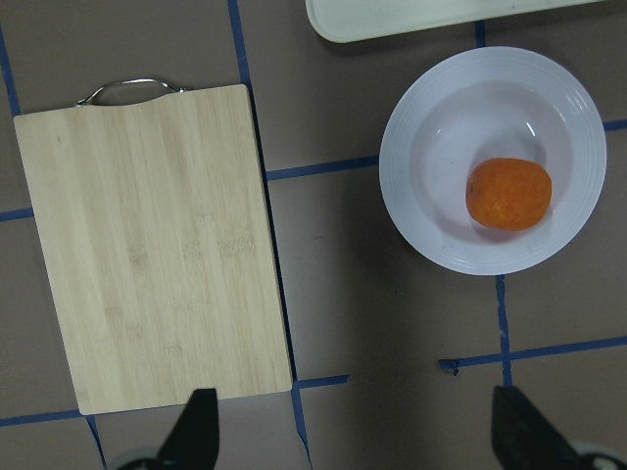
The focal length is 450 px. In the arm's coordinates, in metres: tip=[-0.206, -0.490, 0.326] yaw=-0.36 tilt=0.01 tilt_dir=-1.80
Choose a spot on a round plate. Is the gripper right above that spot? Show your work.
Round plate: at (491, 102)
Where the gripper would land: (329, 253)
Offset right in the picture ~ 0.164 m
Offset up in the picture ~ 0.152 m
Picture right, in the arm's axes = (cos(yaw), sin(yaw)) = (cos(-0.36), sin(-0.36)) = (0.936, -0.352)
Picture up, in the arm's axes = (-sin(yaw), cos(yaw)) = (0.352, 0.936)
Move = offset right * picture right + offset up * picture up = 0.164 * (0.936, -0.352) + 0.152 * (0.352, 0.936) = (0.207, 0.085) m
Goal = tip + move = (-0.206, -0.490) + (0.207, 0.085) = (0.001, -0.405) m
Length of the move = sqrt(0.207**2 + 0.085**2) = 0.224 m
Lined up (within 0.02 m)? 0.224 >= 0.02, so no
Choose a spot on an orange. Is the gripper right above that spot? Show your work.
Orange: at (507, 190)
Where the gripper would land: (329, 253)
Offset right in the picture ~ 0.161 m
Offset up in the picture ~ 0.065 m
Picture right, in the arm's axes = (cos(yaw), sin(yaw)) = (cos(-0.36), sin(-0.36)) = (0.936, -0.352)
Picture up, in the arm's axes = (-sin(yaw), cos(yaw)) = (0.352, 0.936)
Move = offset right * picture right + offset up * picture up = 0.161 * (0.936, -0.352) + 0.065 * (0.352, 0.936) = (0.174, 0.004) m
Goal = tip + move = (-0.206, -0.490) + (0.174, 0.004) = (-0.032, -0.486) m
Length of the move = sqrt(0.174**2 + 0.004**2) = 0.174 m
Lined up (within 0.02 m)? 0.174 >= 0.02, so no
